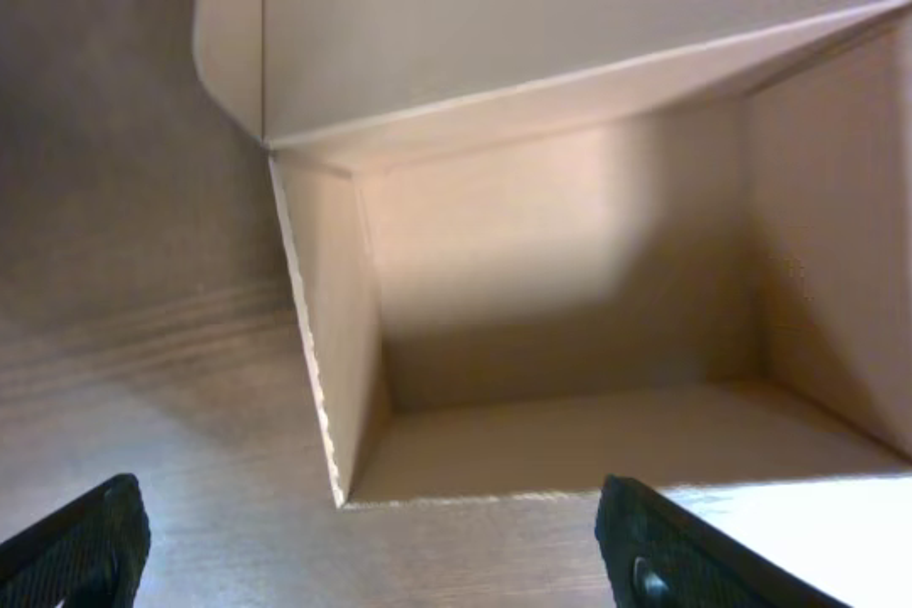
Prompt: Along the approach vector, what's the offset from the TCP to the box at pixel (602, 218)? In meters, please. Tell me briefly.
Response: 0.189 m forward.

Prompt: The gripper must shift which way to line up with the box at pixel (602, 218), left or right? Tell me briefly.
Response: Hmm, right.

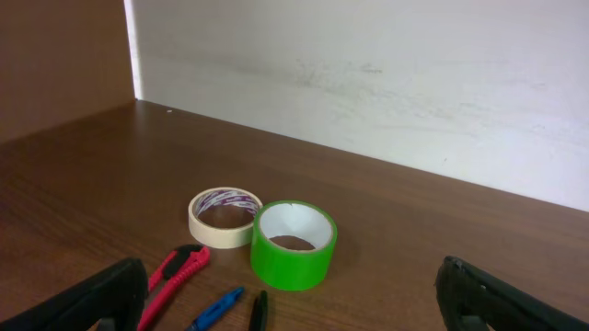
Prompt: Along the approach vector, what's the offset from the TCP to the marker at pixel (217, 309)? In meters, please. Tell me briefly.
Response: 0.111 m forward.

Prompt: The gripper must shift which way to line up with the marker at pixel (217, 309), left or right? Tell me briefly.
Response: Hmm, left.

